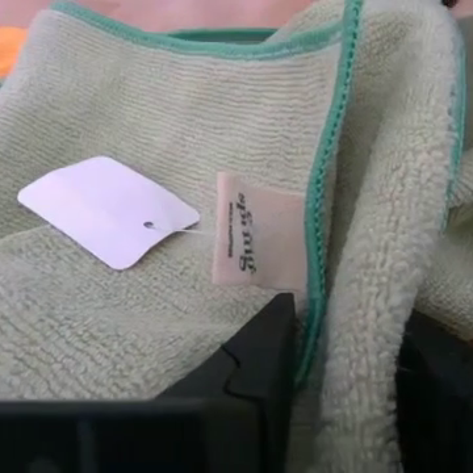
> to point at the white paper tag near (108,209) how must the gripper move in left right and up down
Left by 6.9 centimeters; up by 1.9 centimeters.
> So if I just push forward from here, do I pass within 4.2 centimeters of the sewn label near (256,246)? Write 1 for yes and 0 for no.
1
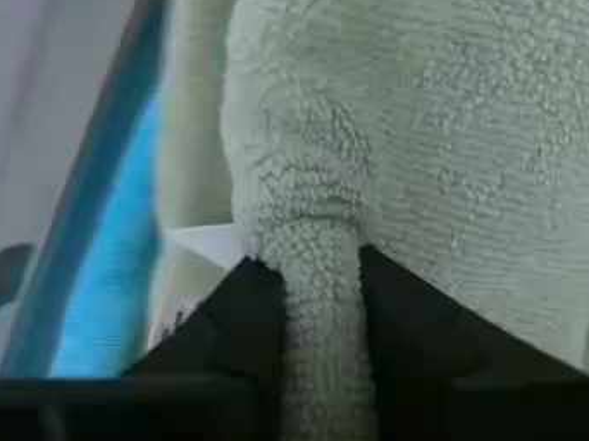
> to point at the bright blue towel near (100,286) how must the gripper move in left right and up down
Left by 6.0 centimeters; down by 3.6 centimeters.
